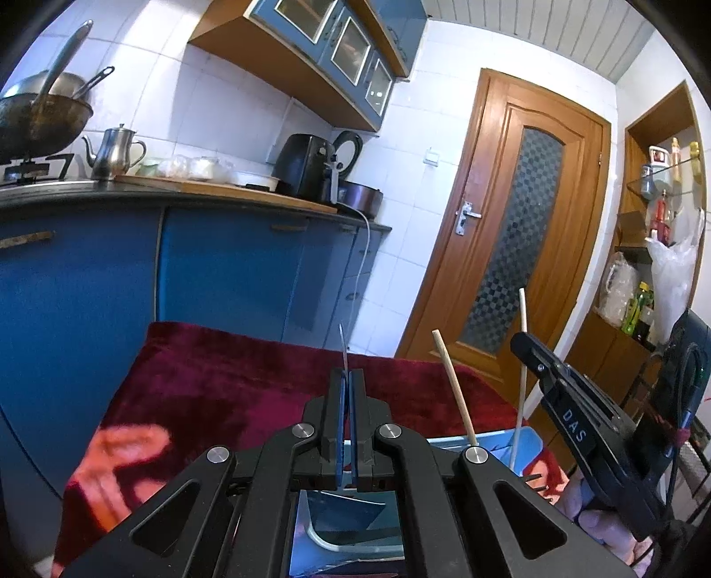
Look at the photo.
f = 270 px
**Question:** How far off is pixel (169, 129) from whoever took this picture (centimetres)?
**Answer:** about 63.1cm

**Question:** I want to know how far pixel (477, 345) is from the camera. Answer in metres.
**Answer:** about 1.391m

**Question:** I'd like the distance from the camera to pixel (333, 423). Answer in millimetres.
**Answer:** about 83mm

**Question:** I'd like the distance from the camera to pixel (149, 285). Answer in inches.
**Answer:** about 15.1in

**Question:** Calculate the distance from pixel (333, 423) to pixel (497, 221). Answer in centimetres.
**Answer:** about 143.1cm

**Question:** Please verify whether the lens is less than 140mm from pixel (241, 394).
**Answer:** no

